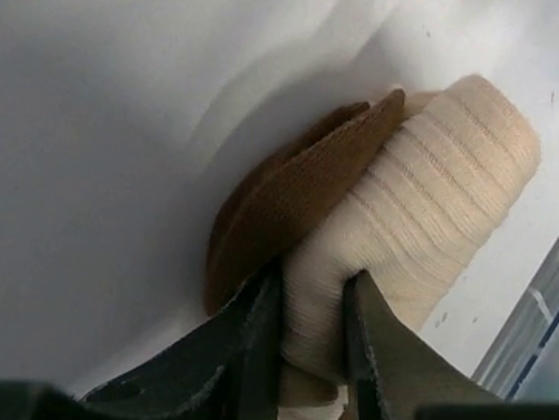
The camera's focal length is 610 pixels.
How far are the spot at x=33, y=110 and the spot at x=527, y=112 from each other (centimetres)? 19.9
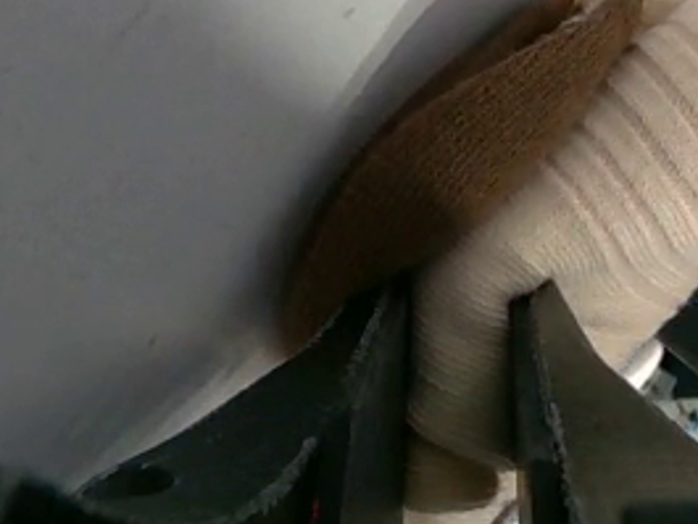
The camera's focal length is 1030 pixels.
How far are the spot at x=19, y=467 and the spot at x=30, y=419 from each other (centimetres)? 0.8
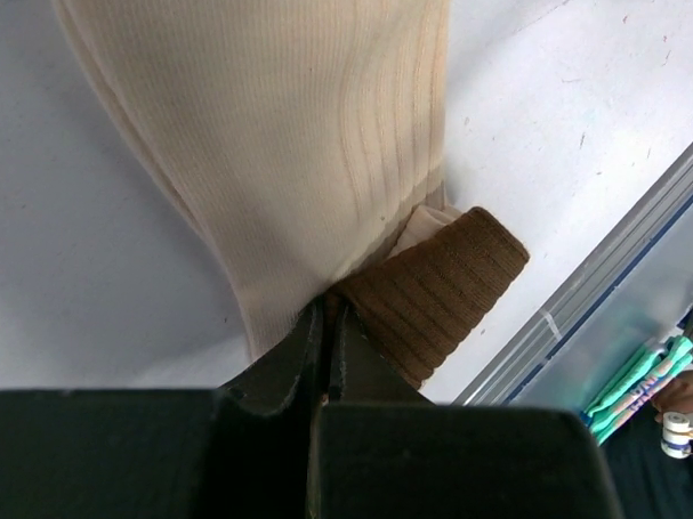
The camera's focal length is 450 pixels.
How far are the spot at x=219, y=305 and the spot at x=370, y=439 from each other (centimetres)? 10.4
